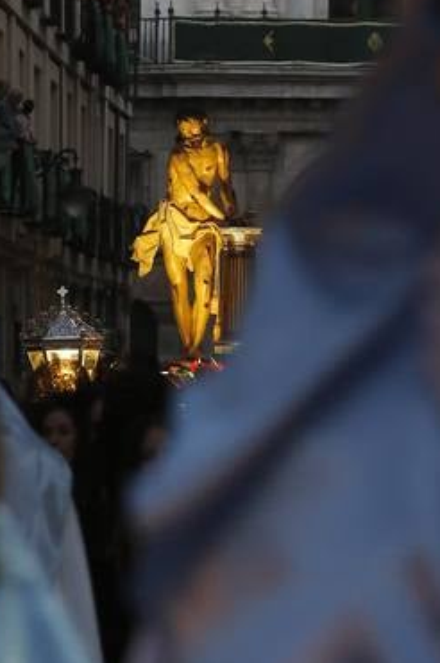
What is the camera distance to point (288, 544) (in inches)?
116

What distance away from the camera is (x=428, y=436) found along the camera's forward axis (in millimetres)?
2952

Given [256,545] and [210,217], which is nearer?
[256,545]

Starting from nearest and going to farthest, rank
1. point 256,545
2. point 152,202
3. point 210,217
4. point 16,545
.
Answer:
point 256,545 → point 16,545 → point 210,217 → point 152,202

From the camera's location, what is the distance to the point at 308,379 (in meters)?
2.96

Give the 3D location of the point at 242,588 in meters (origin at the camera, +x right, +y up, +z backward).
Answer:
(0.02, -0.18, -2.94)

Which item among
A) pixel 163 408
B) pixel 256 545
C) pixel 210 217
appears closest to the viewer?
pixel 256 545

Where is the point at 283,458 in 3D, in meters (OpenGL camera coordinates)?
(0.05, -0.09, -2.97)

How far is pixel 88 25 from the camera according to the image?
177ft

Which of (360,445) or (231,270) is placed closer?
(360,445)

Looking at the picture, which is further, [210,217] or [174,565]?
[210,217]

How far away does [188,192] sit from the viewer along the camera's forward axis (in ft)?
111

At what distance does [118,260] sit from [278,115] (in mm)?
12579

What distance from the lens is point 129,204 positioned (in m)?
68.5

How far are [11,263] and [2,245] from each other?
1.39 meters

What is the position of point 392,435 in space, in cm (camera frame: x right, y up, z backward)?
(12, -7, -296)

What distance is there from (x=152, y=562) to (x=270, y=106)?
70286mm

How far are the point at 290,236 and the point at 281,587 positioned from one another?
0.95 ft

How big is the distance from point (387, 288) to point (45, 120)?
158 feet

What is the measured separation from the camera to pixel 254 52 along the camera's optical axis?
241 feet

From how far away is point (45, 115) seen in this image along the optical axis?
168 feet

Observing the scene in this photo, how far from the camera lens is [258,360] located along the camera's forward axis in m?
3.00

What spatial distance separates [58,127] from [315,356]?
166 ft
